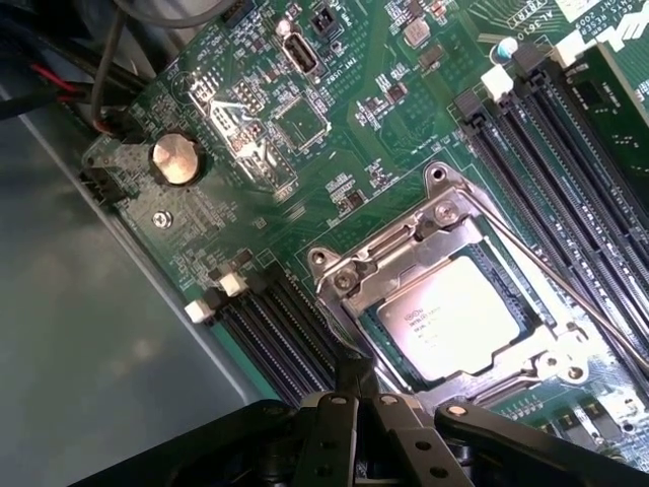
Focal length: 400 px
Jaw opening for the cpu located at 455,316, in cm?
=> Close to 4 centimetres.
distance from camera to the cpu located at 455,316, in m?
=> Roughly 0.15 metres from the viewpoint.
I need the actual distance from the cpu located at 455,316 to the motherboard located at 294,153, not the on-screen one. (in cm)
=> Best guess: 9 centimetres.
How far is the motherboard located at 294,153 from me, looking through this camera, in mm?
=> About 157 millimetres from the camera.
